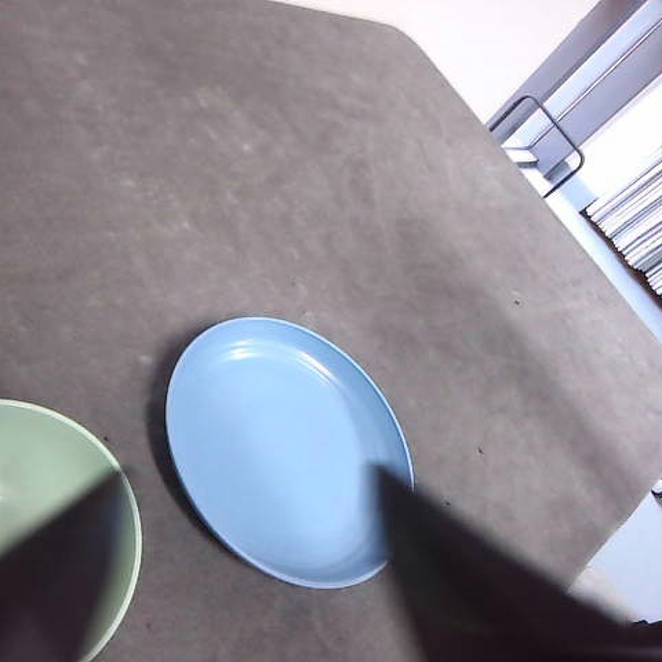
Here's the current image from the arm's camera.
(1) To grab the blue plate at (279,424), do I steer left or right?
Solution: right
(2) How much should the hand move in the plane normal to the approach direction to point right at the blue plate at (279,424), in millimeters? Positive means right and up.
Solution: 19, -154
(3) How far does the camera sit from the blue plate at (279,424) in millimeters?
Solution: 461
